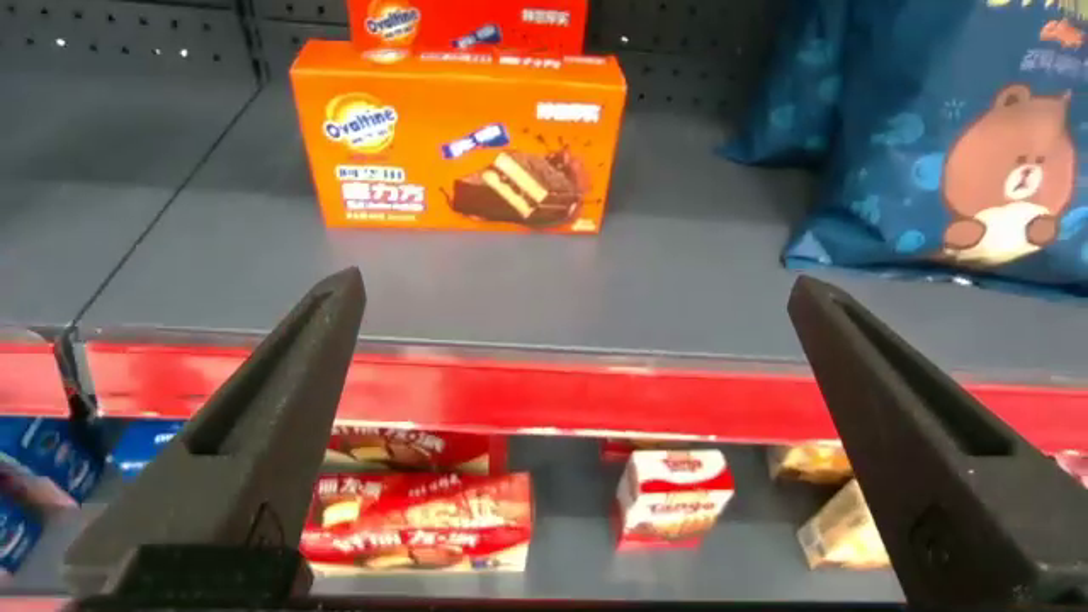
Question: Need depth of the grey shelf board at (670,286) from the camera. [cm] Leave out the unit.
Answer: 34.2

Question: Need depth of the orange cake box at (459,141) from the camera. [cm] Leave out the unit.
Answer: 32.4

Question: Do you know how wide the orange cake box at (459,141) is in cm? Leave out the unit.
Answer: 10.4

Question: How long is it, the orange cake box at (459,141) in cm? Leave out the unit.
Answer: 18.1

